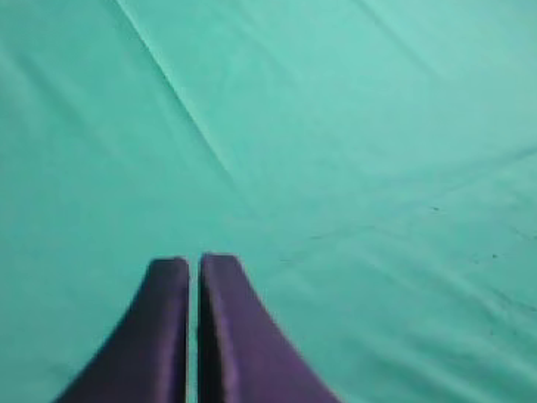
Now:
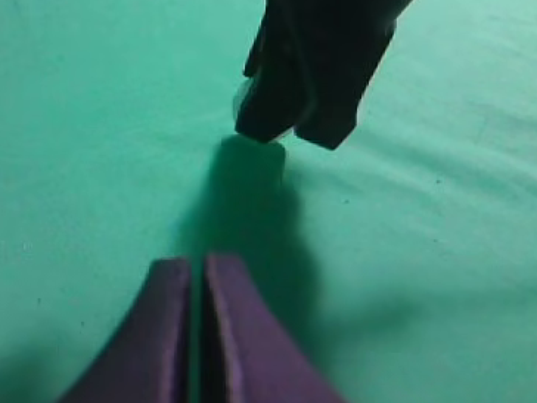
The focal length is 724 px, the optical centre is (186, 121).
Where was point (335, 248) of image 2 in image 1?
out of view
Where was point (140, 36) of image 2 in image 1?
[29, 217]
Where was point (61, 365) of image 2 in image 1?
out of view
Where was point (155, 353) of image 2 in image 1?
on the gripper
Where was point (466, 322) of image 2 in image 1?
out of view
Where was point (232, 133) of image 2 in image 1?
hidden
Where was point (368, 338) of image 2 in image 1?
out of view
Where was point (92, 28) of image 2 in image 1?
out of view
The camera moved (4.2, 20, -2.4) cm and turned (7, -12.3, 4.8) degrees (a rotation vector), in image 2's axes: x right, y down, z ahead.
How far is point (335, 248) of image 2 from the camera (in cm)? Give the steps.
Same point in image 1: out of view, so can't triangulate
Depth by eye ≈ 38.5 cm
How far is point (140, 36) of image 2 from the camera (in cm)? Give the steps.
Same point in image 1: (29, 217)
Lens distortion: small
With the camera's turn undone = (29, 217) rotated by (-7, 12.3, -4.8) degrees = (197, 312)
Disparity in y = 312 - 36 = 276 px
Pixels from centre = 312 - 121 = 191 px
Depth = (focal length × move down - pixels from centre × move ahead) / disparity = (724 × 20 - 191 × (-2.4)) / 276 = (14480 - (-458.4)) / 276 = 14938.4 / 276 = 54.1 cm
